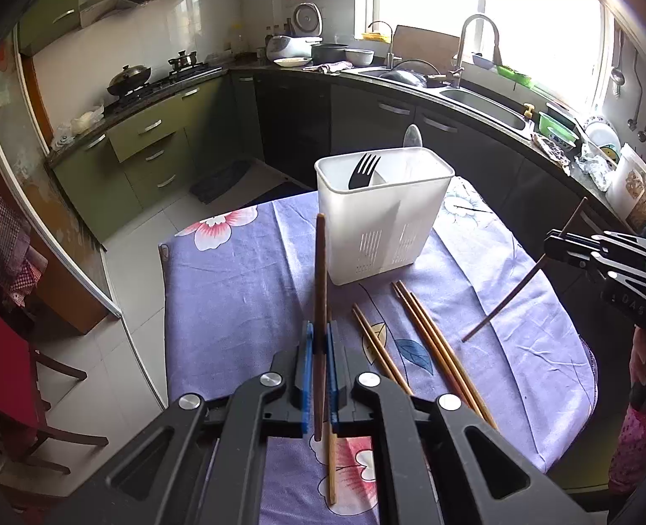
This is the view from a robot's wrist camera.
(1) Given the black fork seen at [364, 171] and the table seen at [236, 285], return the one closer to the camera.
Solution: black fork
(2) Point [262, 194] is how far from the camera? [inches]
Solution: 63.8
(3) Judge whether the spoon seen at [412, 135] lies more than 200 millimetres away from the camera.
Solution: yes
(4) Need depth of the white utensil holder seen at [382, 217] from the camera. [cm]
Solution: 25.9
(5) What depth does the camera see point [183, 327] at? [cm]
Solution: 30.6
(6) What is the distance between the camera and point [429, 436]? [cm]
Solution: 6.1
